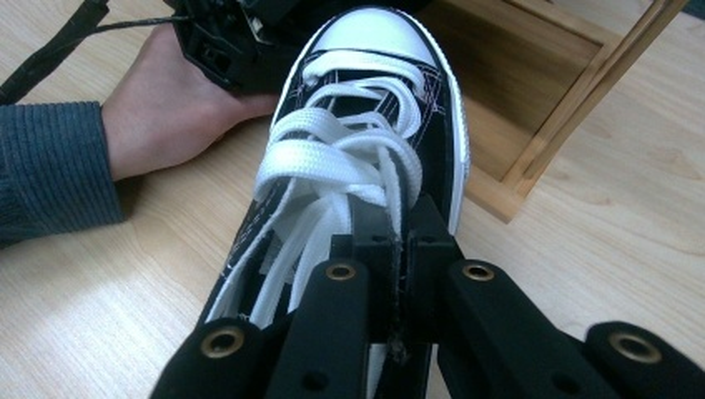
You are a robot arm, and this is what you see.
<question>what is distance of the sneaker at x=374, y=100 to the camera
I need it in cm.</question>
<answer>14.9 cm.</answer>
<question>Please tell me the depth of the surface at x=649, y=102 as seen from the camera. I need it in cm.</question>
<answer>30.5 cm.</answer>
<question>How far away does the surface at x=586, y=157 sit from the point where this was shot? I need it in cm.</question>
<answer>28.0 cm.</answer>
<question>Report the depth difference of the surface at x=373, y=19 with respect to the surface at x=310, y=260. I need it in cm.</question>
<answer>5.8 cm.</answer>
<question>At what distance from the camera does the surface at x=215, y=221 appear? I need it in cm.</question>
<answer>25.4 cm.</answer>
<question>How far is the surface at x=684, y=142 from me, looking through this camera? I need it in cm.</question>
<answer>28.6 cm.</answer>
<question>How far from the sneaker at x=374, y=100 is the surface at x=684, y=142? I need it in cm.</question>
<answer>29.0 cm.</answer>
